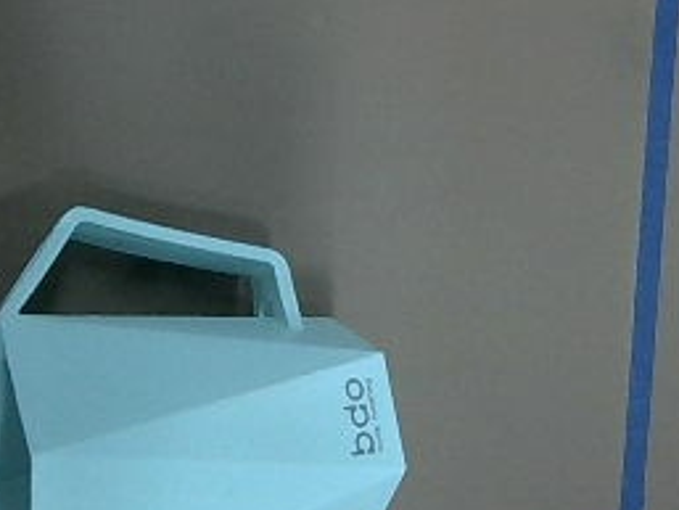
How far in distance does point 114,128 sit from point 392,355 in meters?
0.121

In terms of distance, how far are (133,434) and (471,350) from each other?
15.5 centimetres

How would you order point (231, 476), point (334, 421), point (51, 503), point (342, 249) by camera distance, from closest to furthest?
point (51, 503)
point (231, 476)
point (334, 421)
point (342, 249)

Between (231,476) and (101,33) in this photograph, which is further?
(101,33)

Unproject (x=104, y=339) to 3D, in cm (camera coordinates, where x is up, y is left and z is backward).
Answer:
(-2.2, 6.1, -31.9)

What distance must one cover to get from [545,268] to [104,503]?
0.628 feet

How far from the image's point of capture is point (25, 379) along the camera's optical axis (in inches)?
11.87

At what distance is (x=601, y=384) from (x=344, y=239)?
4.57 inches

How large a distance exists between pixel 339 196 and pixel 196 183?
4.8cm

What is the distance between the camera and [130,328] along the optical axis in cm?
32.4

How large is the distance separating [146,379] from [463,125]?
14.9 centimetres

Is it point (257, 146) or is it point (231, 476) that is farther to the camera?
point (257, 146)

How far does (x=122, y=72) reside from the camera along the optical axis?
35.7 cm

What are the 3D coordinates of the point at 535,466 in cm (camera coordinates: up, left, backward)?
(-7.4, -6.8, -44.0)

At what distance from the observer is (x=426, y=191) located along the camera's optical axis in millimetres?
405

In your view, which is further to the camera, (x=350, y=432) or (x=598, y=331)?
(x=598, y=331)

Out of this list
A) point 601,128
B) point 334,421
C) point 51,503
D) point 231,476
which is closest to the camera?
point 51,503

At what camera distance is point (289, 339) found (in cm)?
34.6

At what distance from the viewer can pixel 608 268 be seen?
43.9cm

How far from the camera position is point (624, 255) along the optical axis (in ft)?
1.447

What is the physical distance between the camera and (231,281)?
38.1cm

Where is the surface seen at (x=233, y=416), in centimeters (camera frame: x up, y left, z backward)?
(-4.1, 2.7, -31.8)

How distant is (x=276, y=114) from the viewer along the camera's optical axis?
0.379m
